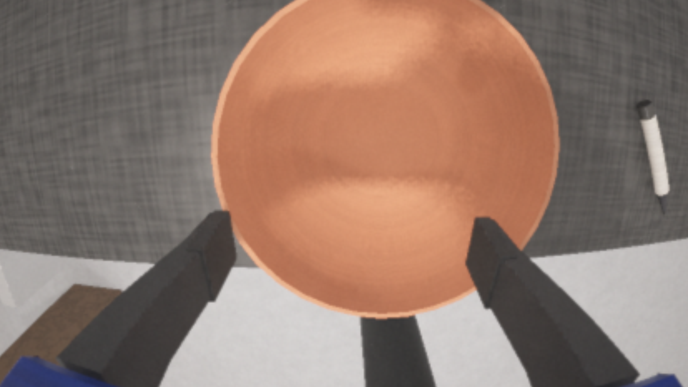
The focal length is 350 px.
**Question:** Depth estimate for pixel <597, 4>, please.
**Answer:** Somewhere near 18.6 cm.

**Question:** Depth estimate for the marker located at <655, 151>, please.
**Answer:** Somewhere near 20.7 cm.

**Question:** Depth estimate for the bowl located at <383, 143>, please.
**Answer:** Somewhere near 21.5 cm.

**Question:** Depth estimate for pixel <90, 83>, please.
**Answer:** Somewhere near 20.1 cm.

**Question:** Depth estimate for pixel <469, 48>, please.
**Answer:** Somewhere near 17.0 cm.

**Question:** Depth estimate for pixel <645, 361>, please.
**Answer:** Somewhere near 157.2 cm.

